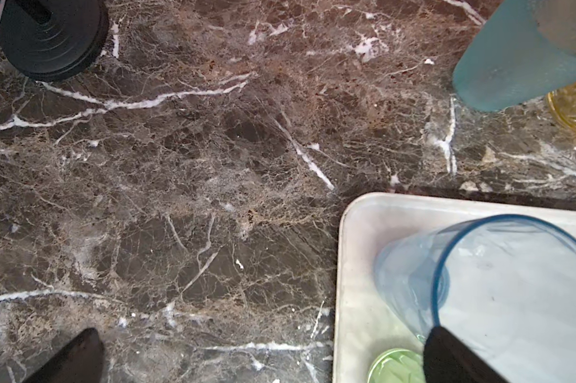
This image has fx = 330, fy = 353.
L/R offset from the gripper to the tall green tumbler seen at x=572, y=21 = Right: 7.8in
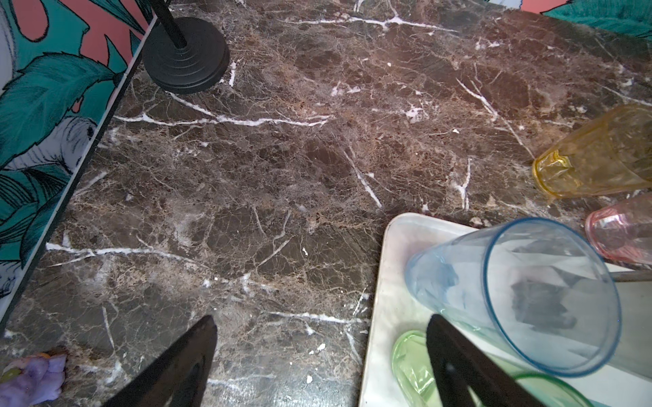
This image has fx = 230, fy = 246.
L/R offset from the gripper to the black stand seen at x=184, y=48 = Left: 7.2in
